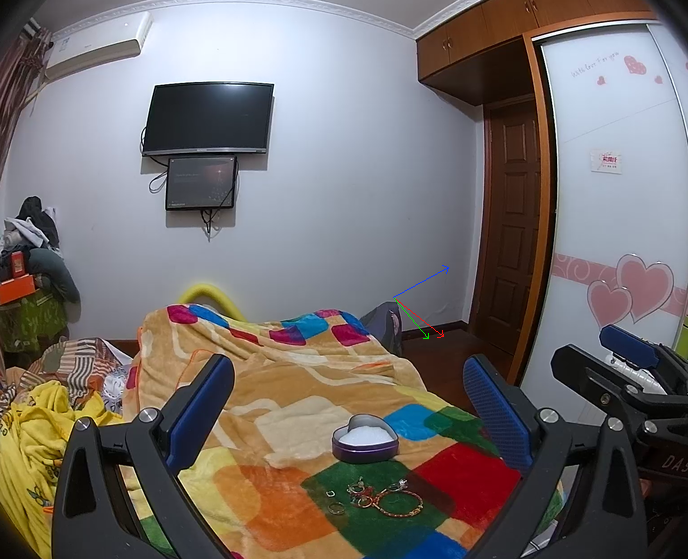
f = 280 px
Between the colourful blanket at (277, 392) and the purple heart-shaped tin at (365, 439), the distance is 0.7 ft.
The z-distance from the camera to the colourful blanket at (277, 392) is 1.6 ft.
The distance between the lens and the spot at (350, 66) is 4.8 ft.
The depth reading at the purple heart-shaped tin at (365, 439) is 1.2 ft.
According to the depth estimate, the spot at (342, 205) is 5.5 ft from the camera.
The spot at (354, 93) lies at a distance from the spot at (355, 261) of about 3.7 ft.
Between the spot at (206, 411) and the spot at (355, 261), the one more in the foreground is the spot at (206, 411).
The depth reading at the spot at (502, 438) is 0.2 ft.
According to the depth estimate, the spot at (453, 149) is 6.3 ft from the camera.
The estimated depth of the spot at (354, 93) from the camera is 5.0 ft.
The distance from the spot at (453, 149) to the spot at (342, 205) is 3.6 ft.
